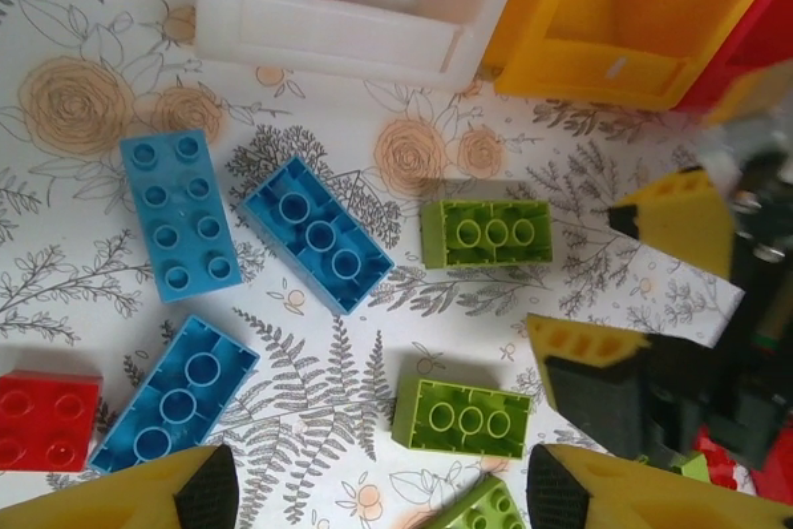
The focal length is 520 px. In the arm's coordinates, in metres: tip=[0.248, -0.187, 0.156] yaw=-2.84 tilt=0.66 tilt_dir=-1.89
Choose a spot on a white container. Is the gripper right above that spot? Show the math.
White container: at (413, 23)
Spot straight below the gripper: (245, 381)
Gap right in the image ≈ 0.059 m
Gap up in the image ≈ 0.147 m
Image right, in the arm's axes = (cos(yaw), sin(yaw)) = (cos(-2.84), sin(-2.84)) = (-0.955, -0.297)
Image up, in the arm's axes = (-sin(yaw), cos(yaw)) = (0.297, -0.955)
Move = gap right × image right + gap up × image up = 0.059 × (-0.955, -0.297) + 0.147 × (0.297, -0.955) = (-0.013, -0.158) m
Goal = tip + move = (0.248, -0.187) + (-0.013, -0.158) = (0.235, -0.345) m
Length of the move = √((-0.013)² + (-0.158)²) = 0.159 m
Lined up (within 0.02 m)? 0.159 ≥ 0.02, so no
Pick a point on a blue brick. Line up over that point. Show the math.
Blue brick: at (177, 406)
Spot straight below the gripper: (245, 381)
Gap right in the image ≈ -0.029 m
Gap up in the image ≈ -0.005 m
Image right, in the arm's axes = (cos(yaw), sin(yaw)) = (cos(-2.84), sin(-2.84)) = (-0.955, -0.297)
Image up, in the arm's axes = (-sin(yaw), cos(yaw)) = (0.297, -0.955)
Move = gap right × image right + gap up × image up = -0.029 × (-0.955, -0.297) + (-0.005) × (0.297, -0.955) = (0.026, 0.013) m
Goal = tip + move = (0.248, -0.187) + (0.026, 0.013) = (0.274, -0.174) m
Length of the move = √(0.026² + 0.013²) = 0.029 m
Lined up before moving (within 0.02 m)? 0.029 ≥ 0.02, so no
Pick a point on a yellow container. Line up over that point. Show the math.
Yellow container: at (614, 32)
Spot straight below the gripper: (245, 381)
Gap right in the image ≈ 0.219 m
Gap up in the image ≈ 0.197 m
Image right, in the arm's axes = (cos(yaw), sin(yaw)) = (cos(-2.84), sin(-2.84)) = (-0.955, -0.297)
Image up, in the arm's axes = (-sin(yaw), cos(yaw)) = (0.297, -0.955)
Move = gap right × image right + gap up × image up = 0.219 × (-0.955, -0.297) + 0.197 × (0.297, -0.955) = (-0.151, -0.253) m
Goal = tip + move = (0.248, -0.187) + (-0.151, -0.253) = (0.097, -0.440) m
Length of the move = √((-0.151)² + (-0.253)²) = 0.295 m
Lined up before moving (within 0.02 m)? 0.295 ≥ 0.02, so no
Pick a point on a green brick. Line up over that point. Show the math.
Green brick: at (440, 418)
Spot straight below the gripper: (245, 381)
Gap right in the image ≈ 0.087 m
Gap up in the image ≈ -0.021 m
Image right, in the arm's axes = (cos(yaw), sin(yaw)) = (cos(-2.84), sin(-2.84)) = (-0.955, -0.297)
Image up, in the arm's axes = (-sin(yaw), cos(yaw)) = (0.297, -0.955)
Move = gap right × image right + gap up × image up = 0.087 × (-0.955, -0.297) + (-0.021) × (0.297, -0.955) = (-0.089, -0.006) m
Goal = tip + move = (0.248, -0.187) + (-0.089, -0.006) = (0.159, -0.193) m
Length of the move = √((-0.089)² + (-0.006)²) = 0.089 m
Lined up before moving (within 0.02 m)? 0.089 ≥ 0.02, so no
